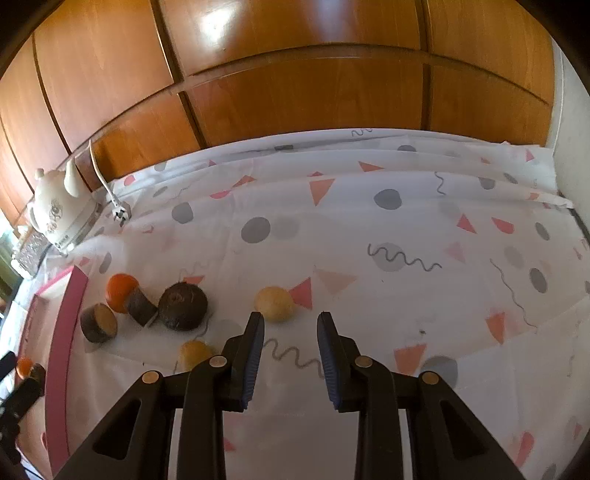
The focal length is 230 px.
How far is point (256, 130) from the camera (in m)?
0.323
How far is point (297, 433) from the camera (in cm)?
10.6
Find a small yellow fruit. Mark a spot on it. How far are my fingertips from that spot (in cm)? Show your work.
Where the fingertips would meet: pixel (292, 320), depth ≈ 12.9 cm
Small yellow fruit: pixel (273, 302), depth ≈ 14.9 cm
Forward = object depth − fingertip depth = 14.9 − 12.9 = 2.0 cm
Right of the fingertips ≈ -1.2 cm
Down from the fingertips ≈ -0.7 cm
Distance = √(forward² + right² + down²) = √(2.0² + (-1.2)² + (-0.7)²) = 2.4 cm
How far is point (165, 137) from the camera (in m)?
0.325
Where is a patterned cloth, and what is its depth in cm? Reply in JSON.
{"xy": [443, 252], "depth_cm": 16.8}
